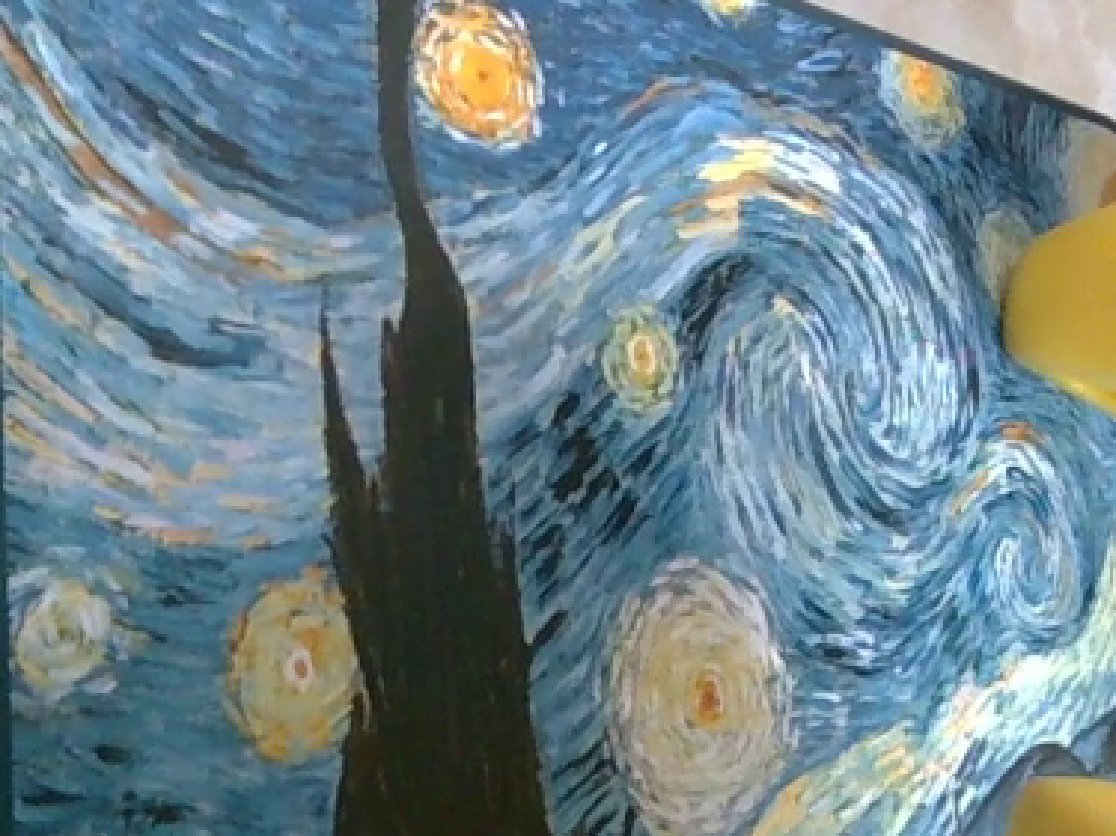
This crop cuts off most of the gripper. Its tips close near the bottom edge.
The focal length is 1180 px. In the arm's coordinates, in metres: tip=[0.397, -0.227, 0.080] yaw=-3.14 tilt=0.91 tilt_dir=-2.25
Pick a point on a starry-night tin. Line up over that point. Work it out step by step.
Starry-night tin: at (459, 578)
Where the gripper would land: (418, 829)
Gap right in the picture ≈ -0.007 m (as if seen from straight overhead; perspective puts the point's pixel right of the landing spot)
Gap up in the picture ≈ 0.019 m
Picture right, in the arm's axes = (cos(yaw), sin(yaw)) = (cos(-3.14), sin(-3.14)) = (-1.000, -0.002)
Picture up, in the arm's axes = (-sin(yaw), cos(yaw)) = (0.002, -1.000)
Move = gap right × picture right + gap up × picture up = -0.007 × (-1.000, -0.002) + 0.019 × (0.002, -1.000) = (0.007, -0.019) m
New position = tip + move = (0.397, -0.227) + (0.007, -0.019) = (0.404, -0.246) m
Distance to move = √(0.007² + (-0.019)²) = 0.02025 m
Lined up to begin with (within 0.02 m)? 0.02025 ≥ 0.02, so no
